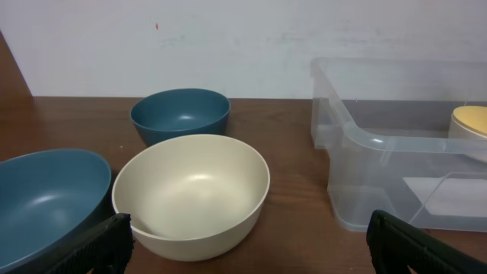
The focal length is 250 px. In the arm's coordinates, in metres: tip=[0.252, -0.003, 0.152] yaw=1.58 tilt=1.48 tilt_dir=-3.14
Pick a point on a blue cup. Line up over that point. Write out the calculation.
Blue cup: at (185, 111)
Going straight down, the gripper lands: below the picture
Gap right in the picture ~ -0.114 m
Gap up in the picture ~ 0.375 m
Picture right, in the arm's axes = (cos(yaw), sin(yaw)) = (cos(1.58), sin(1.58)) = (-0.009, 1.000)
Picture up, in the arm's axes = (-sin(yaw), cos(yaw)) = (-1.000, -0.009)
Move = gap right * picture right + gap up * picture up = -0.114 * (-0.009, 1.000) + 0.375 * (-1.000, -0.009) = (-0.374, -0.117) m
Goal = tip + move = (0.252, -0.003) + (-0.374, -0.117) = (-0.122, -0.120) m
Distance to move = sqrt((-0.374)**2 + (-0.117)**2) = 0.392 m
Lined up before the move (within 0.02 m)? 0.392 >= 0.02, so no
